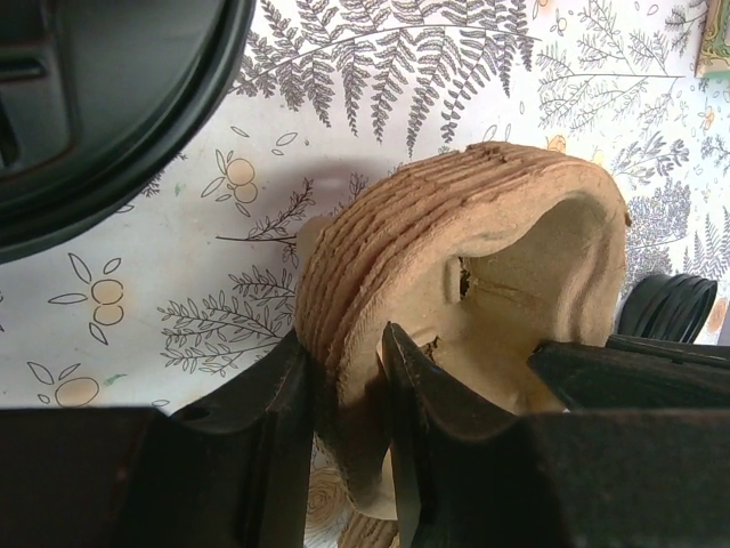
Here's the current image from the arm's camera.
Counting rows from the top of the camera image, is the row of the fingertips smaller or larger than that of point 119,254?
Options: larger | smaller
larger
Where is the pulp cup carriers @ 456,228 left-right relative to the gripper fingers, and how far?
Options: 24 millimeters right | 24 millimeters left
24 millimeters right
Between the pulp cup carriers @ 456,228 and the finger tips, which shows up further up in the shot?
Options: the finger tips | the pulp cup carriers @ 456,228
the pulp cup carriers @ 456,228
